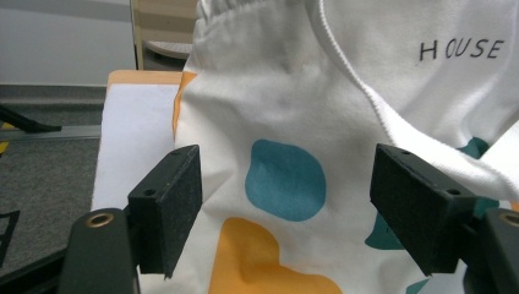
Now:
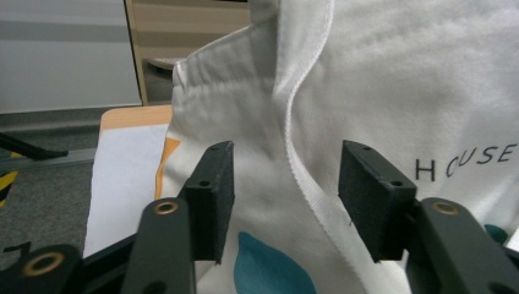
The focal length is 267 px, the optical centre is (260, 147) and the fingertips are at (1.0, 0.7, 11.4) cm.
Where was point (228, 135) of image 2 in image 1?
[248, 58]
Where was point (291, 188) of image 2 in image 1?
[308, 90]
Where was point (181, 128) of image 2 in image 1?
[200, 59]
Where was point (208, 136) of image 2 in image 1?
[227, 63]
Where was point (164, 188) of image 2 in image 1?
[182, 112]
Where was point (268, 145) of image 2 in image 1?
[287, 59]
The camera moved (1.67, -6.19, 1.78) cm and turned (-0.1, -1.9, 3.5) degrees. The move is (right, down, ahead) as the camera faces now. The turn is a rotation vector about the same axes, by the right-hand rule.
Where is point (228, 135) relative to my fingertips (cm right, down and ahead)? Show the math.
In image 1: (248, 58)
Lens distortion: small
With the camera's turn undone = (248, 58) rotated by (0.1, 1.9, -3.5) degrees = (251, 58)
Disparity in y = 58 - 135 = -77 px
Pixels from centre = 58 - 147 = -89 px
Depth = (focal length * move down - pixels from centre * move ahead) / disparity = (267 * (-6.19) - (-89) * 1.78) / (-77) = (-1652.73 - (-158.42)) / (-77) = -1494.31 / (-77) = 19.4 cm
Right of the camera = (x - centre x) * depth / focal length = (228 - 260) * 19.4 / 267 = -2.3 cm
Down from the camera = (y - centre y) * depth / focal length = (135 - 147) * 19.4 / 267 = -0.9 cm
From the fingertips = (right, down, depth) - fingertips = (-2.3, -0.9, 19.4) - (1.0, 0.7, 11.4) = (-3.3, -1.6, 8.0) cm
Between the fingers? no
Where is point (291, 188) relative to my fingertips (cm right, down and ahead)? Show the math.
In image 1: (308, 90)
Lens distortion: small
With the camera's turn undone = (308, 90) rotated by (0.1, 1.9, -3.5) degrees = (314, 86)
Disparity in y = 86 - 188 = -102 px
Pixels from centre = 86 - 147 = -61 px
Depth = (focal length * move down - pixels from centre * move ahead) / disparity = (267 * (-6.19) - (-61) * 1.78) / (-102) = (-1652.73 - (-108.58)) / (-102) = -1544.15 / (-102) = 15.1 cm
Right of the camera = (x - centre x) * depth / focal length = (291 - 260) * 15.1 / 267 = 1.8 cm
Down from the camera = (y - centre y) * depth / focal length = (188 - 147) * 15.1 / 267 = 2.3 cm
From the fingertips = (right, down, depth) - fingertips = (1.8, 2.3, 15.1) - (1.0, 0.7, 11.4) = (0.8, 1.6, 3.7) cm
Between the fingers? no
